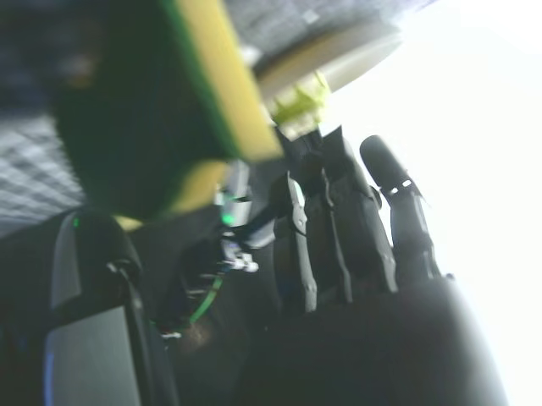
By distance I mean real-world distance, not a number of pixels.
I want to know how far pixel (124,20) is from pixel (225,125). 2.0 inches
Using depth, how far is pixel (153,48) from pixel (173,49)? 0.3 inches
Depth to pixel (214,123), please. 3.1 inches
Estimate the distance between the camera and pixel (168,38). 3.0 inches
Camera-to-pixel (153,48) range? 3.2 inches
Find the depth of pixel (124,20). 3.3 inches
